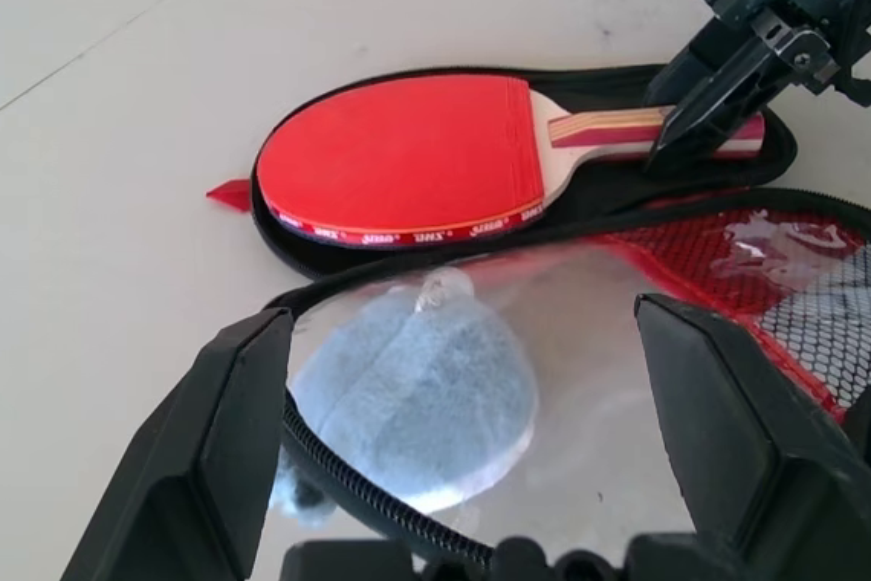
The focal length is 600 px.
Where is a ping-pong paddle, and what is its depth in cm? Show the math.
Position in the image: (453, 156)
Opposite edges: (257, 176), (652, 140)
Size in the image = √((652 - 257)² + (176 - 140)²) = 397 px
Physical size ≈ 20.3 cm
Distance from the camera = focal length · physical size / size in the image = 600 · 20.3 / 397 = 30.7 cm
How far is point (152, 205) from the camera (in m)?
0.34
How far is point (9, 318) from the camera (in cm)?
30.0
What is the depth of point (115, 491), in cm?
7.4
